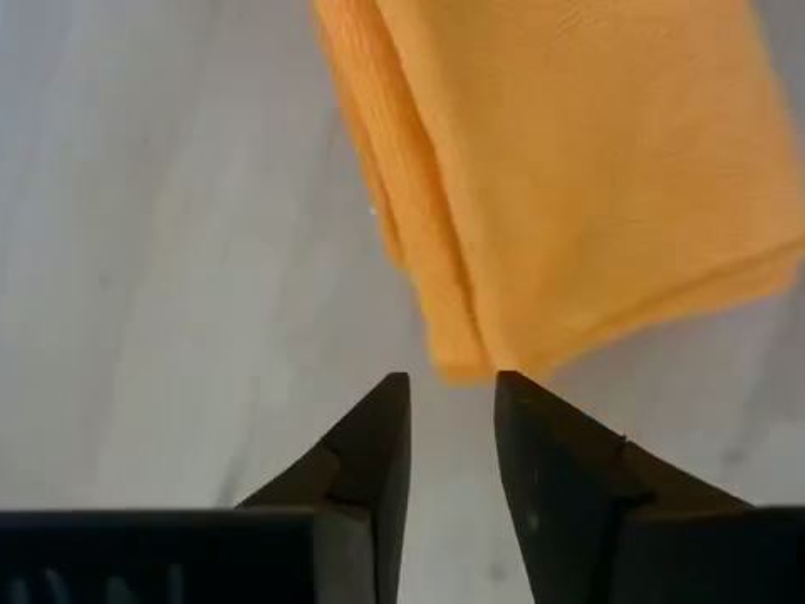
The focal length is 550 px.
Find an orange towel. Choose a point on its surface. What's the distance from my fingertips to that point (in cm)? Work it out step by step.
Where the fingertips would meet: at (449, 403), depth: about 11.0 cm
Orange towel: at (582, 165), depth: about 13.6 cm
Ahead = object depth - fingertip depth = 13.6 - 11.0 = 2.6 cm
Right of the fingertips: about 3.6 cm
Down from the fingertips: about -5.5 cm
Distance = sqrt(ahead^2 + right^2 + down^2) = sqrt(2.6^2 + 3.6^2 + (-5.5)^2) = 7.1 cm
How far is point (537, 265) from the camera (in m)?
0.134
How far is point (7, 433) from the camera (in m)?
0.185
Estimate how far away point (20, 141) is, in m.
0.180
